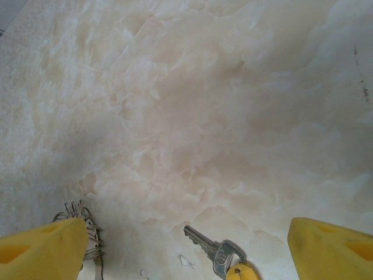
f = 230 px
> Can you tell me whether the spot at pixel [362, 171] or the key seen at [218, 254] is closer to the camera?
The closer one is the spot at pixel [362, 171].
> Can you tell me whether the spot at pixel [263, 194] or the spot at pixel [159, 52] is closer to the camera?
The closer one is the spot at pixel [263, 194].
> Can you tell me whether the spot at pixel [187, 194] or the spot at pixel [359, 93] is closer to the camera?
The closer one is the spot at pixel [359, 93].
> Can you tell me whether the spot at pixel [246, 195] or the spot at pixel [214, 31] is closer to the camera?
The closer one is the spot at pixel [246, 195].
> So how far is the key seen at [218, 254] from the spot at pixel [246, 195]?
I'd say 47mm.
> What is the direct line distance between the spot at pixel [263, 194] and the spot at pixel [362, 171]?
It comes to 55mm.
